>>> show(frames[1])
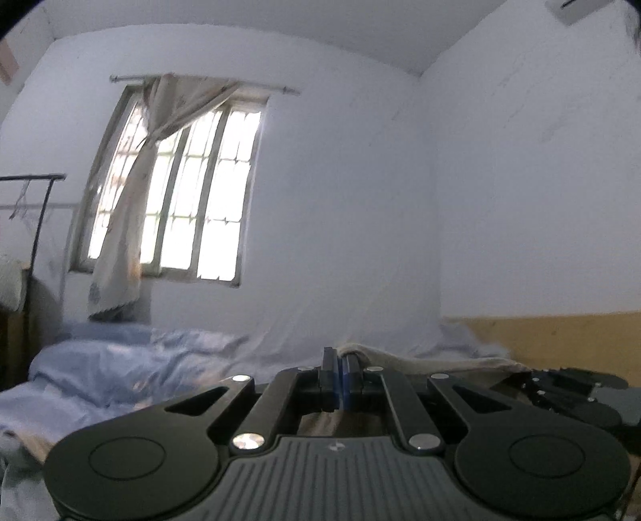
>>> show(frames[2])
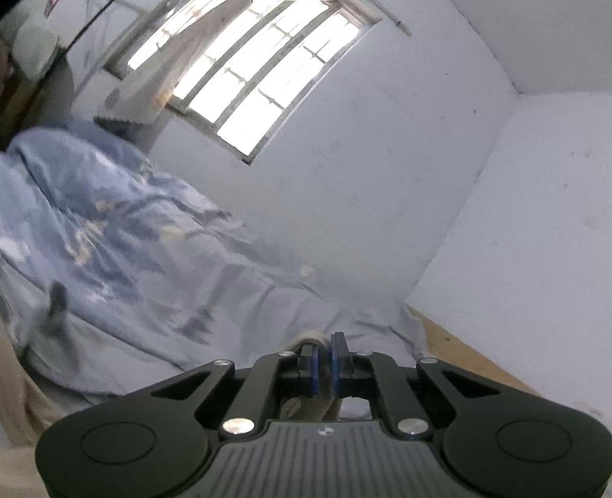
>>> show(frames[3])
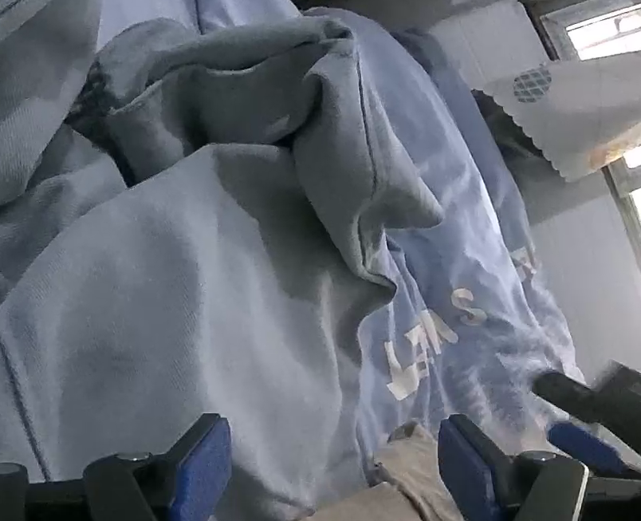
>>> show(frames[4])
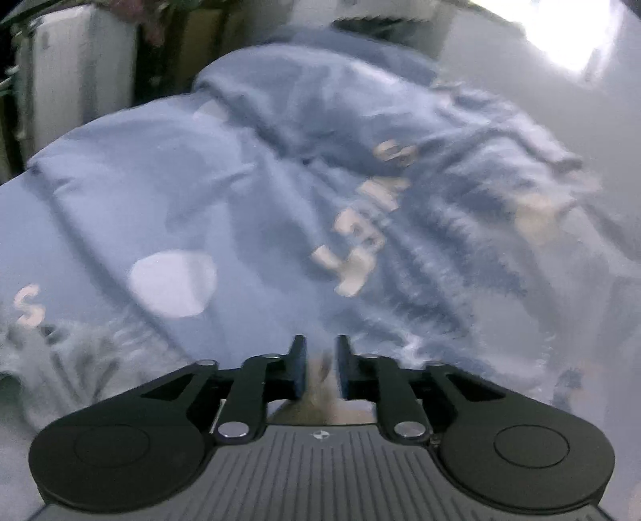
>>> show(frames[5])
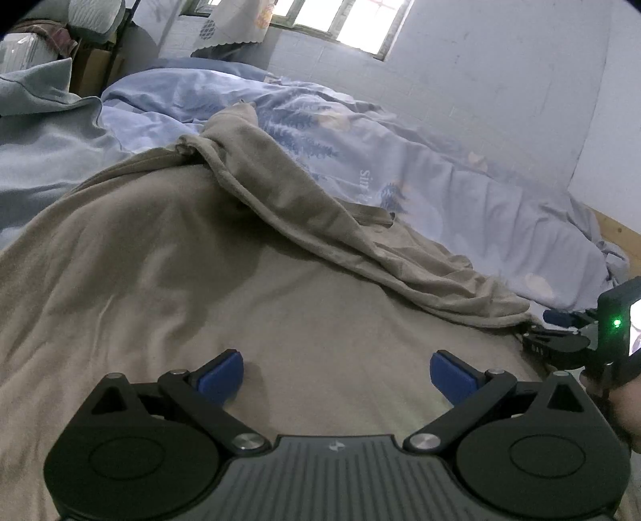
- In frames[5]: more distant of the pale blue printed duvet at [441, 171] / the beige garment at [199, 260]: The pale blue printed duvet
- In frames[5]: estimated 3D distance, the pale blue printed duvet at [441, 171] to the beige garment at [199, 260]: 71.7 centimetres
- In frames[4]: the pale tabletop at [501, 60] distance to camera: 53.5 centimetres
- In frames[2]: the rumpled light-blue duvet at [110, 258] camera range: 63.4 centimetres
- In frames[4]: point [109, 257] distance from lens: 26.1 centimetres
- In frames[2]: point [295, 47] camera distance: 131.2 centimetres
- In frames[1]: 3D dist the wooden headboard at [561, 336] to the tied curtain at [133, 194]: 191.5 centimetres
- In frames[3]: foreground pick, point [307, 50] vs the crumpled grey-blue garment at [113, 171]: The crumpled grey-blue garment at [113, 171]
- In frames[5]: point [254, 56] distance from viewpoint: 89.4 centimetres
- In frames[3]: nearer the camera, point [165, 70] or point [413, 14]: Point [165, 70]
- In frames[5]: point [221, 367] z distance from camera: 10.8 centimetres
